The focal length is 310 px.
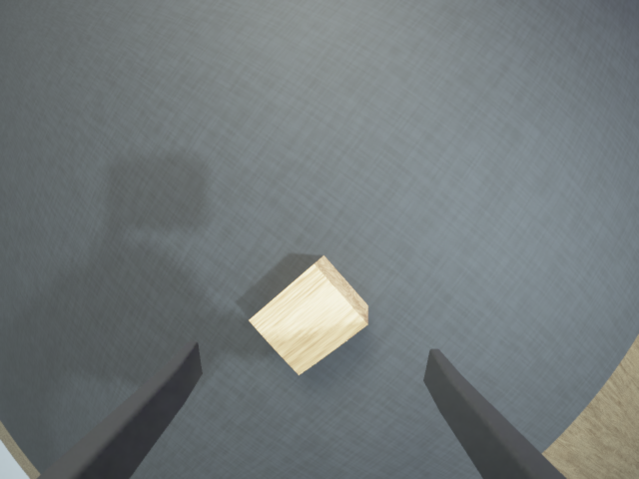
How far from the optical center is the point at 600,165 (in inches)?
5.71

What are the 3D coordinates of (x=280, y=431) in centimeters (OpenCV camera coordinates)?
(-2.9, 14.0, 19.4)

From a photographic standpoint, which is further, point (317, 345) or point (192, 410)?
point (192, 410)

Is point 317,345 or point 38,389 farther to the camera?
point 38,389

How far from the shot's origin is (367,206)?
173mm

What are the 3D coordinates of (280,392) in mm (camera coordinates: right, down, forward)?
(-27, 104, 191)

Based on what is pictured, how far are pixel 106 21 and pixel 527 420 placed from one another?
0.50 m

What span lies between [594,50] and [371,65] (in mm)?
184

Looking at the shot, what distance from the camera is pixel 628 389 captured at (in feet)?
2.44

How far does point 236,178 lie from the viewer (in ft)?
0.60

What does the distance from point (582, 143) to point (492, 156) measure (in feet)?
0.25

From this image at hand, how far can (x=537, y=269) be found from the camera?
159 mm

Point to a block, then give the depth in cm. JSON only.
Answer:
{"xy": [312, 316], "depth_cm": 14.8}

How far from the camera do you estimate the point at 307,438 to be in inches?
7.53

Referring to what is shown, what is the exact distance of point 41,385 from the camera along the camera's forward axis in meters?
0.25

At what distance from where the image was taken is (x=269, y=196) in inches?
7.16

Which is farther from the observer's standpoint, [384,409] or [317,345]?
[384,409]

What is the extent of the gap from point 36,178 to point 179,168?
201 millimetres
